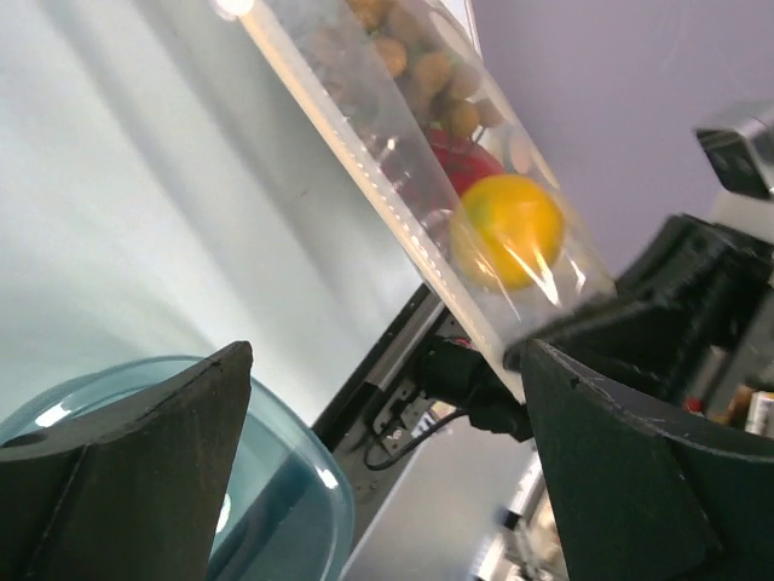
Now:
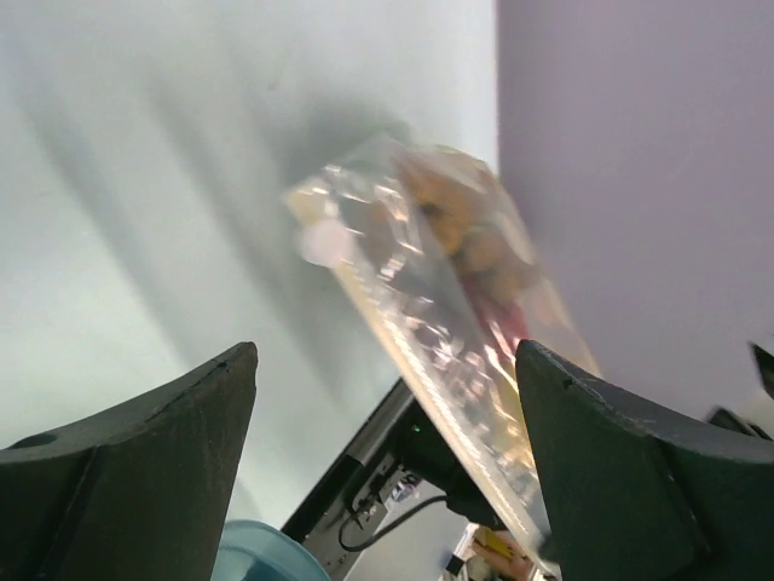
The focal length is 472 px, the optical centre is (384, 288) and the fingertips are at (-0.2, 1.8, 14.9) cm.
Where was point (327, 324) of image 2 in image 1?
[321, 221]
